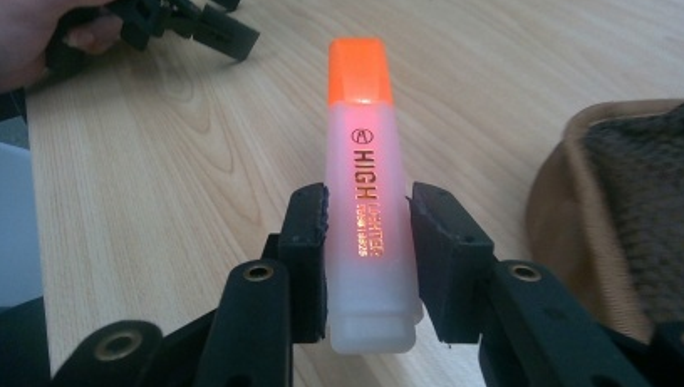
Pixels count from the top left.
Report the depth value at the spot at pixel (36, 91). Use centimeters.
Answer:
about 26.6 cm
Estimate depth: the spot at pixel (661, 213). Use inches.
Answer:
about 4.5 in
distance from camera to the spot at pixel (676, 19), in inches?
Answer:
about 10.0 in
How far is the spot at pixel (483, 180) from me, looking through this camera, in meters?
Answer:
about 0.183 m
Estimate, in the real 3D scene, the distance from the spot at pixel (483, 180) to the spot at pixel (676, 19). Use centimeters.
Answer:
about 21.0 cm
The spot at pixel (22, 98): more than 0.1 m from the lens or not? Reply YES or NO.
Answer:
YES
